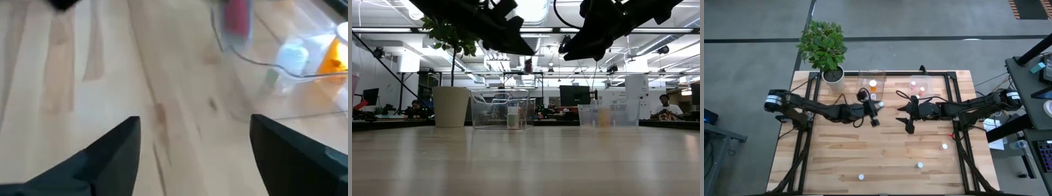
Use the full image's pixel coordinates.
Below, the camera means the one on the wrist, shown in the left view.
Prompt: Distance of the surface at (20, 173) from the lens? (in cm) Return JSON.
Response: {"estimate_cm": 28.0}

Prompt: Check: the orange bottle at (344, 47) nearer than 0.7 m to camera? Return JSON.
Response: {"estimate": true}

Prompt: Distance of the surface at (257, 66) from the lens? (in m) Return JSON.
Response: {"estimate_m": 0.365}

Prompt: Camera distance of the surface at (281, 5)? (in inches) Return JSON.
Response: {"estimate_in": 18.1}

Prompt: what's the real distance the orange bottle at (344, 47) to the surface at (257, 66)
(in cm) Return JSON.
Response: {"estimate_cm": 10.7}

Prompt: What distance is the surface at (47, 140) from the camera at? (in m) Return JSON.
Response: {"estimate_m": 0.304}

